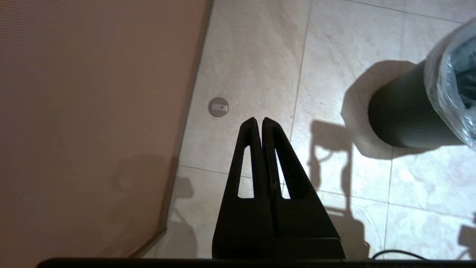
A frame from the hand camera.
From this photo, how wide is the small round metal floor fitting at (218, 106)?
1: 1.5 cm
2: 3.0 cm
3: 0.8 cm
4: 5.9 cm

4

